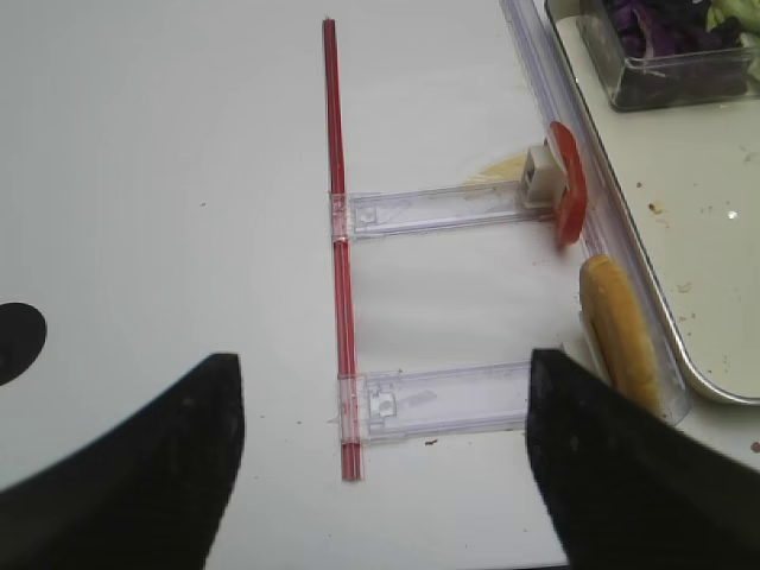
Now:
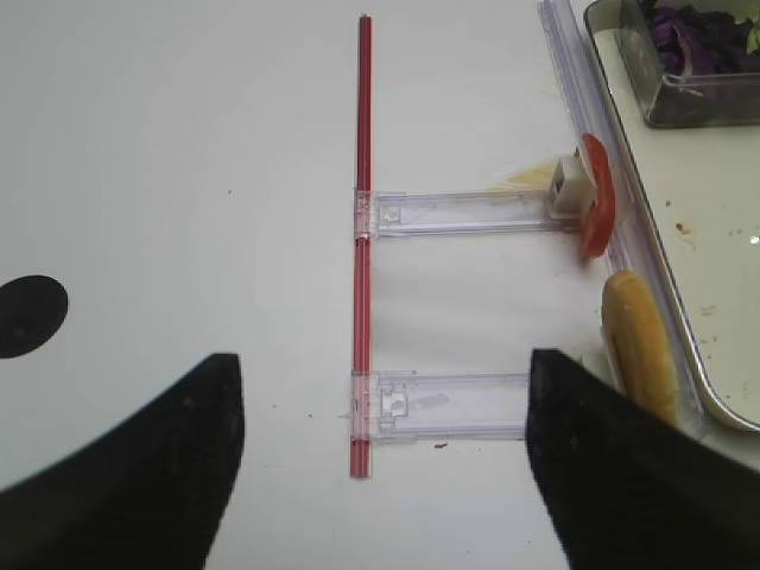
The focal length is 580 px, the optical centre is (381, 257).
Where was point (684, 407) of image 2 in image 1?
[666, 386]
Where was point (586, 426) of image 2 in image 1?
on the gripper
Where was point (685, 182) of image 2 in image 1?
[654, 163]
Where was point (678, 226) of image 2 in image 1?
[650, 206]
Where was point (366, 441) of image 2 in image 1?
[356, 443]
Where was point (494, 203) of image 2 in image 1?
[469, 197]
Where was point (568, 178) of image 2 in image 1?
[538, 167]
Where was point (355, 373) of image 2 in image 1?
[341, 377]
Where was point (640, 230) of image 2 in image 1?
[613, 214]
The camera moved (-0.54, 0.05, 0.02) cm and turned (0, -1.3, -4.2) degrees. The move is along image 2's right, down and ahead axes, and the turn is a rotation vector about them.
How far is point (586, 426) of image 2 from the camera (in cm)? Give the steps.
In image 1: it moves with the camera, so can't triangulate
Depth by eye ~ 9.1 cm
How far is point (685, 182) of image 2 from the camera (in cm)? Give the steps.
In image 1: (654, 163)
Lens distortion: small
Corrected for the turn = (654, 163) rotated by (0, 1.3, 4.2) degrees = (676, 183)
Shift in x = 676 - 685 = -9 px, too small to triangulate
Depth by eye ~ 41.0 cm
